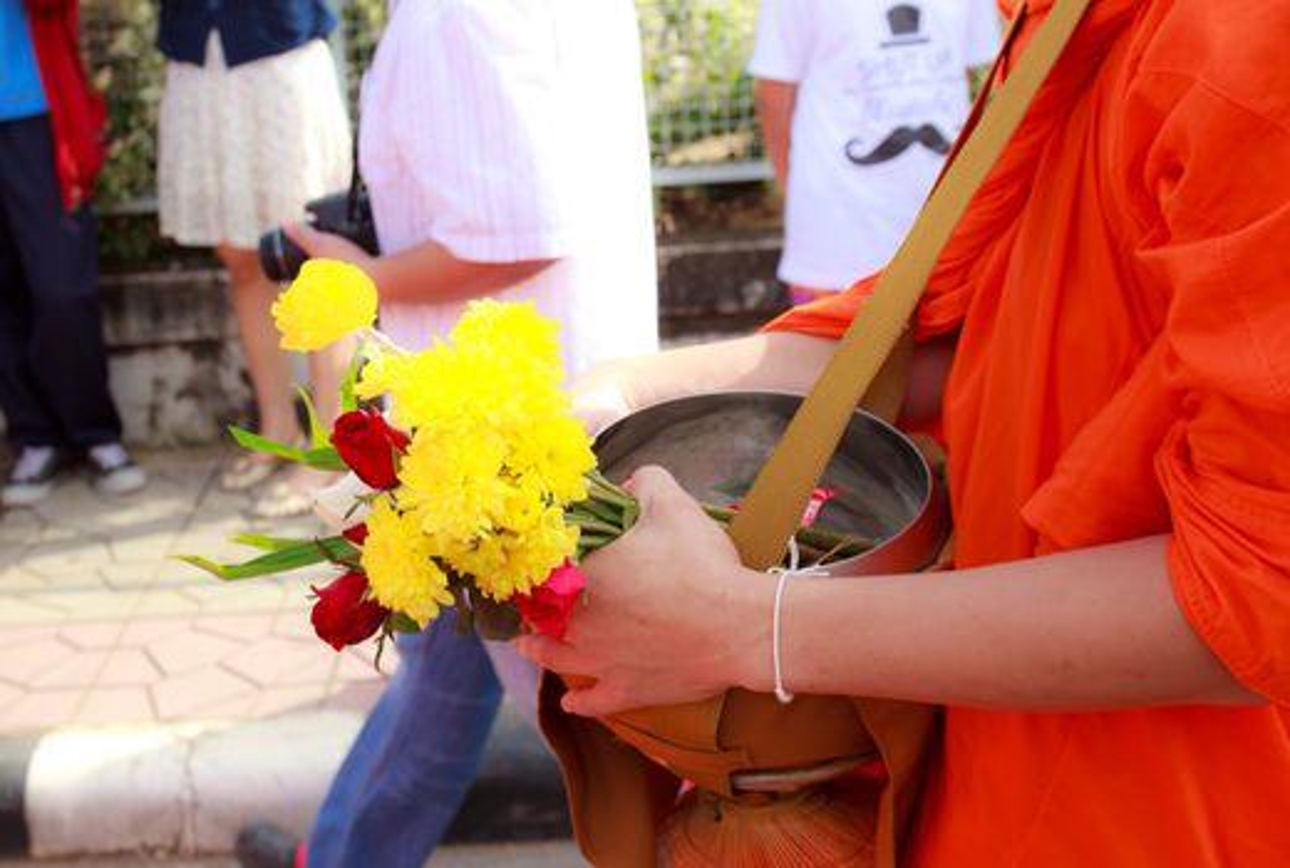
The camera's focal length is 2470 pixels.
1. What's the range from the camera to the flower bouquet? Answer in a sentence.
The depth is 1.09 metres.
2. Which is at less depth: the metal alms bowl or the black camera? Tell me briefly.
Should be the metal alms bowl.
3. Looking at this photo, is pixel (891, 199) or the white string bracelet farther from where the picture was taken? Answer in a sentence.
That's pixel (891, 199).
4. Which is closer: pixel (395, 157), pixel (1239, 628)? Tell me briefly.
Pixel (1239, 628).
5. Along the viewing direction, how far away is pixel (1206, 541)? Tell me briefly.
Roughly 1.04 metres from the viewpoint.
6. What's the spatial distance between the flower bouquet at (445, 474) and the metal alms bowl at (745, 447)? Tell me briefly.
Roughly 0.29 metres.
